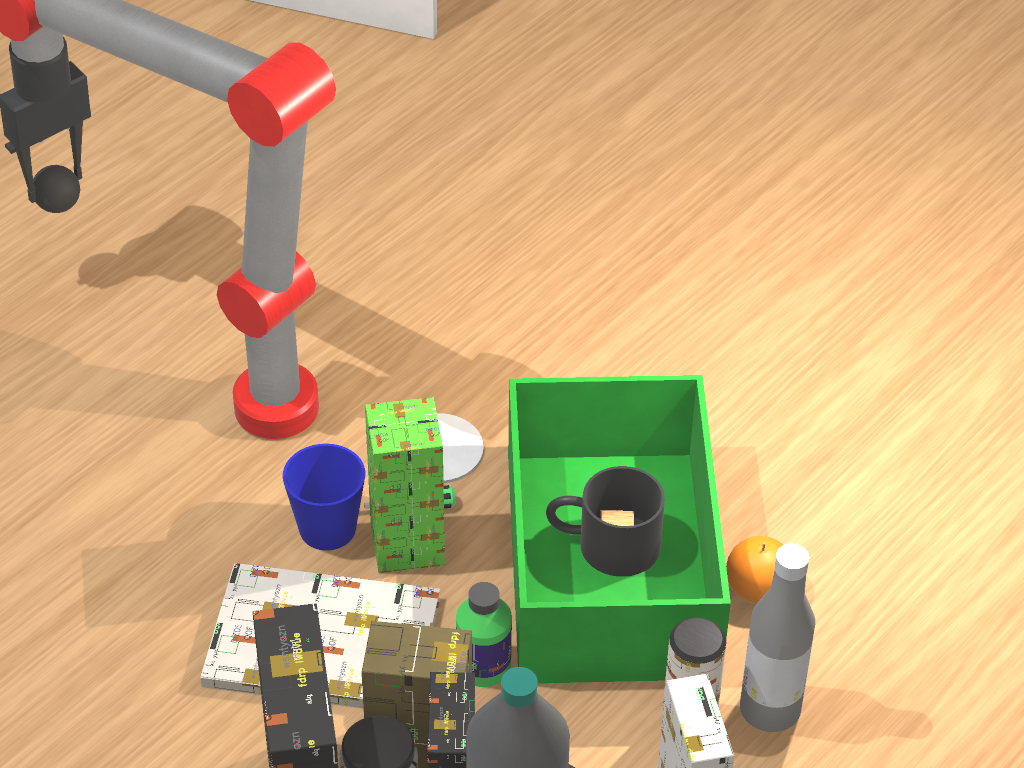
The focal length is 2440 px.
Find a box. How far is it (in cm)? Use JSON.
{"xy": [405, 484], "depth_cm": 239.8}
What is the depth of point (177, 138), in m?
2.951
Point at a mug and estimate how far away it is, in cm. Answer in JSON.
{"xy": [611, 539], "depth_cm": 244.8}
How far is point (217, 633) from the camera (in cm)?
241.6
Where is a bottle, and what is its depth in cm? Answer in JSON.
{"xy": [779, 646], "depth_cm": 226.4}
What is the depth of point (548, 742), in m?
2.043
